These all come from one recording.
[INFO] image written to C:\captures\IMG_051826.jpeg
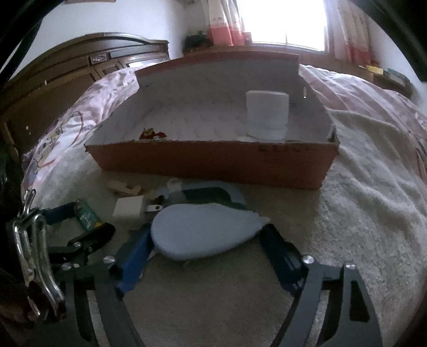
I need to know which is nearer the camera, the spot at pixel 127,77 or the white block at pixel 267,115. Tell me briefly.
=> The white block at pixel 267,115, I think.
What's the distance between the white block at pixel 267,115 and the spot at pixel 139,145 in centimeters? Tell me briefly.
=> It's about 11.6 cm.
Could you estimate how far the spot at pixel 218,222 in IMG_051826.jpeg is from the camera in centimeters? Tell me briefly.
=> 10.7 cm, roughly.
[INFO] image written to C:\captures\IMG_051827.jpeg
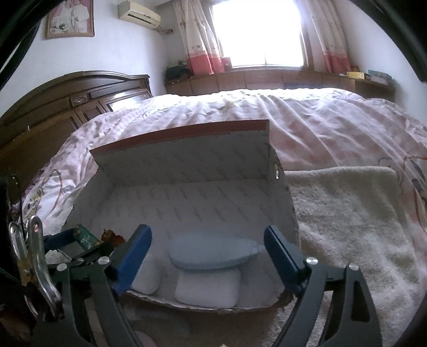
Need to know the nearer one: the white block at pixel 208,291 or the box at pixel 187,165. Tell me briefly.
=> Closer: the white block
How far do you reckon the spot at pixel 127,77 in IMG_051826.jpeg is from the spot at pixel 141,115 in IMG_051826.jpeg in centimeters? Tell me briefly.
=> About 53.2 cm apart.
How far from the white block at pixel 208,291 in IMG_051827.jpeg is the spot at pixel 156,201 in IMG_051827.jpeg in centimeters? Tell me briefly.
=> I'd say 15.2 cm.
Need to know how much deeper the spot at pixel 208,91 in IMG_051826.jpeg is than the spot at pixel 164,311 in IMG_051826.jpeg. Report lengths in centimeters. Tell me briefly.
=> Depth difference is 15.2 cm.
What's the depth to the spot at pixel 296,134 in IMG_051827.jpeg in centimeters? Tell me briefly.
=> Roughly 27.6 cm.
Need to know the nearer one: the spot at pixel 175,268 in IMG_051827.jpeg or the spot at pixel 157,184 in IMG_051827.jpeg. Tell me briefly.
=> The spot at pixel 175,268 in IMG_051827.jpeg sits closer.
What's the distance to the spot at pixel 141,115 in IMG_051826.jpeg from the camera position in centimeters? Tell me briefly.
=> It's roughly 27.4 cm from the lens.
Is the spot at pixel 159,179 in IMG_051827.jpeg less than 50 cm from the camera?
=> yep
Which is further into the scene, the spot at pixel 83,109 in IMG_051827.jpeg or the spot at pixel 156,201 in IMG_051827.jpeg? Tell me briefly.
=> It would be the spot at pixel 83,109 in IMG_051827.jpeg.
